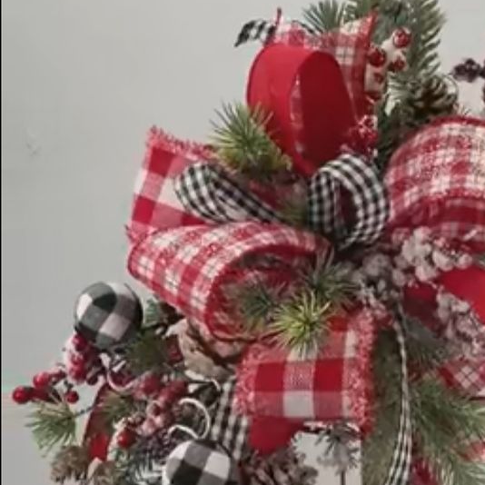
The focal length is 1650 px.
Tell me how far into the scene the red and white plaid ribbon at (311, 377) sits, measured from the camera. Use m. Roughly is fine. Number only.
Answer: 1.3
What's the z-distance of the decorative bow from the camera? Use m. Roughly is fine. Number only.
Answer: 1.3
